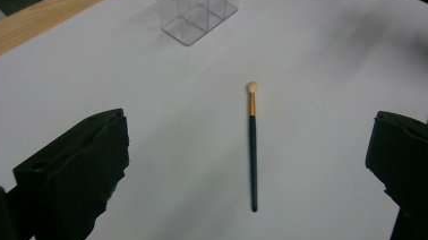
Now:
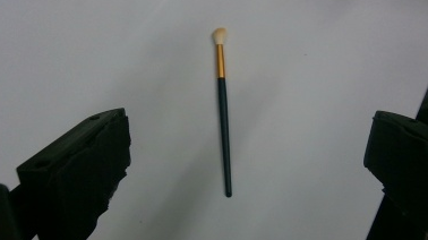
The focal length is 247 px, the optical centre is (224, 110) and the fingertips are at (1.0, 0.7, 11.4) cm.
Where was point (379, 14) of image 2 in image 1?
[378, 80]
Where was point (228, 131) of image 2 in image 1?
[256, 157]
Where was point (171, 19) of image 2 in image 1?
[216, 73]
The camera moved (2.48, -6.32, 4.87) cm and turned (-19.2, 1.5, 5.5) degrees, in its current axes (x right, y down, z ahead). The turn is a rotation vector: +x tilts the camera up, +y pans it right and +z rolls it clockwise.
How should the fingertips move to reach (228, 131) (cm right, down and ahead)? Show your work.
Match in image 1: (256, 157)
Lens distortion: small
Without the rotation = (256, 157) rotated by (19.2, -1.5, -5.5) degrees = (250, 71)
Disparity in y = 71 - 131 = -60 px
Pixels from centre = 71 - 110 = -39 px
Depth = (focal length * move down - pixels from centre * move ahead) / disparity = (247 * (-6.32) - (-39) * 4.87) / (-60) = (-1561.04 - (-189.93)) / (-60) = -1371.11 / (-60) = 22.9 cm
Right of the camera = (x - centre x) * depth / focal length = (228 - 224) * 22.9 / 247 = 0.4 cm
Down from the camera = (y - centre y) * depth / focal length = (131 - 110) * 22.9 / 247 = 1.9 cm
From the fingertips = (right, down, depth) - fingertips = (0.4, 1.9, 22.9) - (1.0, 0.7, 11.4) = (-0.6, 1.2, 11.5) cm
Between the fingers? no
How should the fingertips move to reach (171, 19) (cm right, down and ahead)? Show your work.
Match in image 1: (216, 73)
Lens distortion: small
Without the rotation = (216, 73) rotated by (19.2, -1.5, -5.5) degrees = (200, -18)
Disparity in y = -18 - 19 = -37 px
Pixels from centre = -18 - 110 = -128 px
Depth = (focal length * move down - pixels from centre * move ahead) / disparity = (247 * (-6.32) - (-128) * 4.87) / (-37) = (-1561.04 - (-623.36)) / (-37) = -937.68 / (-37) = 25.3 cm
Right of the camera = (x - centre x) * depth / focal length = (171 - 224) * 25.3 / 247 = -5.4 cm
Down from the camera = (y - centre y) * depth / focal length = (19 - 110) * 25.3 / 247 = -9.3 cm
From the fingertips = (right, down, depth) - fingertips = (-5.4, -9.3, 25.3) - (1.0, 0.7, 11.4) = (-6.4, -10.0, 13.9) cm
Between the fingers? no
